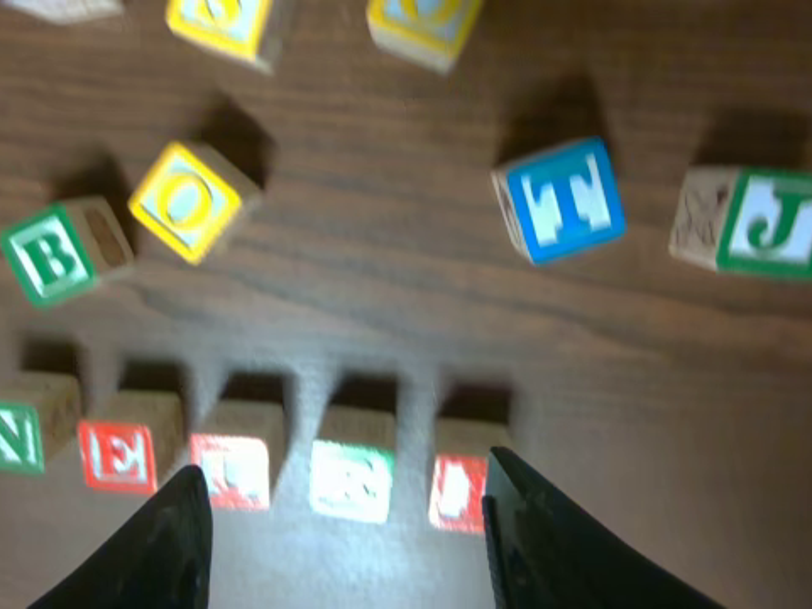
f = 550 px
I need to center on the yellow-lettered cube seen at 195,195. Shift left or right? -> left
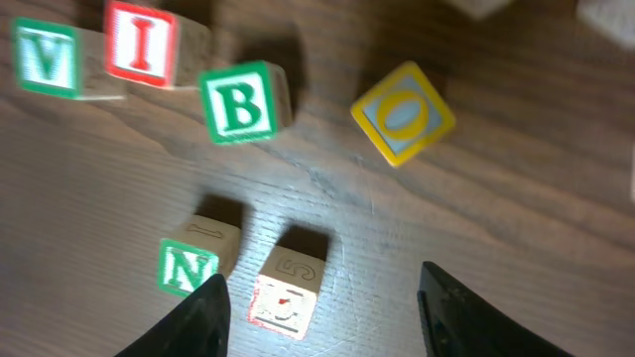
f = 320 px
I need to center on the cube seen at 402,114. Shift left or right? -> right
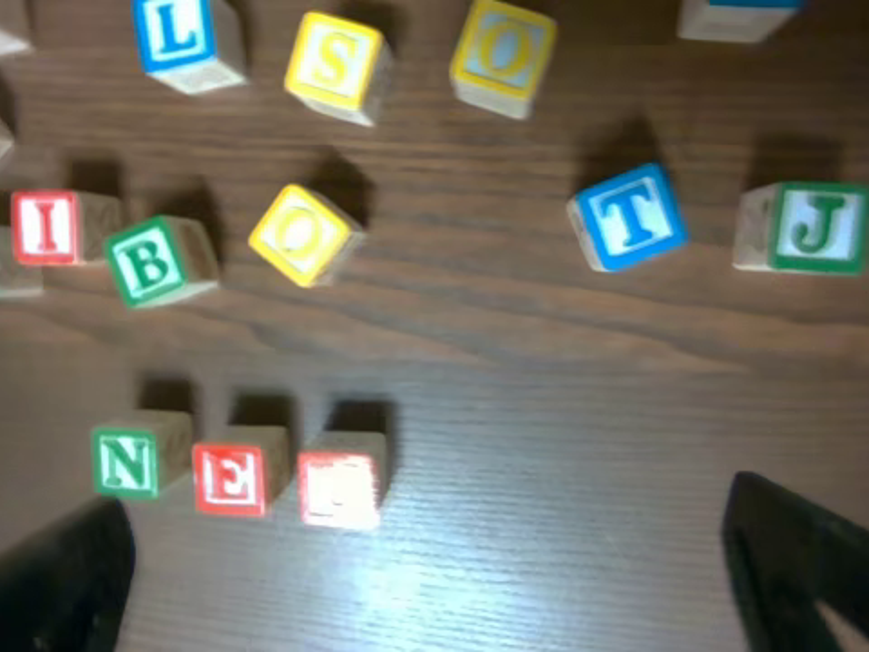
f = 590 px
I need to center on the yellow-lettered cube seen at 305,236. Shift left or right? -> left
